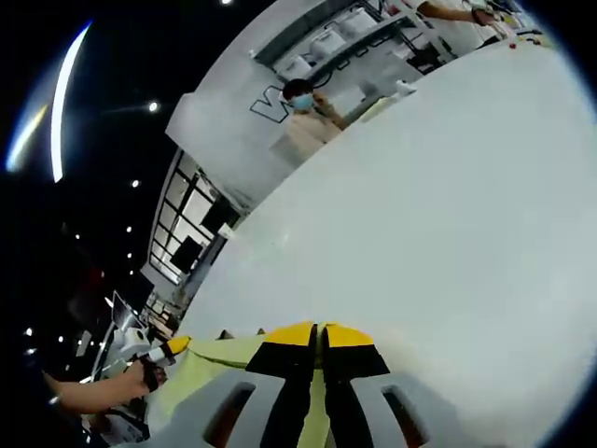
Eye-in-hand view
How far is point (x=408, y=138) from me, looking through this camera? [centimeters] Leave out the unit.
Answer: 26.8
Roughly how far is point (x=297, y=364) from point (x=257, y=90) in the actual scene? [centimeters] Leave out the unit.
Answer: 271.7
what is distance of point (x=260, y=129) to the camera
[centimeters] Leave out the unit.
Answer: 224.2
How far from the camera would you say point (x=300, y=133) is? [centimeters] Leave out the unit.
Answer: 117.1
